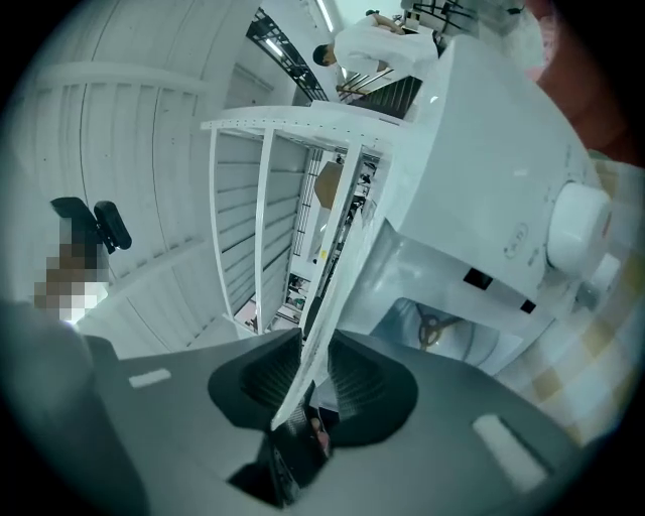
<question>What depth does the camera see the drive hub at (436, 329) at?</question>
<answer>22.7 cm</answer>
<question>Camera-to-spot at (407, 309) range?</question>
<answer>36.0 cm</answer>
<question>distance from camera to the spot at (186, 240)?</question>
<answer>168.9 cm</answer>
<question>I wonder if the spot at (445, 332) is further away from the camera than the spot at (379, 235). (yes/no)</question>
<answer>yes</answer>
<question>From this vantage point, how far off is the spot at (239, 215)?</question>
<answer>122.5 cm</answer>
<question>distance camera the spot at (239, 294)</question>
<answer>162.3 cm</answer>
<question>What depth does the camera see the spot at (403, 281) at?</question>
<answer>8.1 cm</answer>
